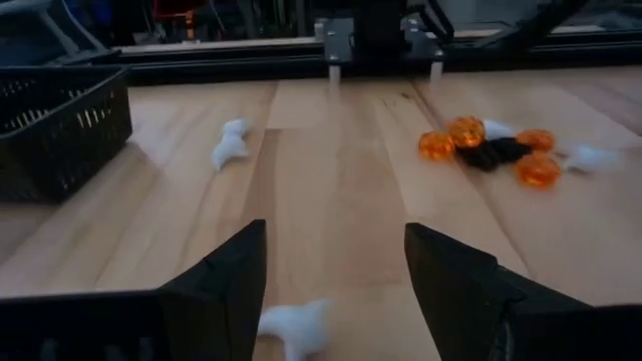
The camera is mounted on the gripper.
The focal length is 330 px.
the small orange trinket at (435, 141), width 0.023 m
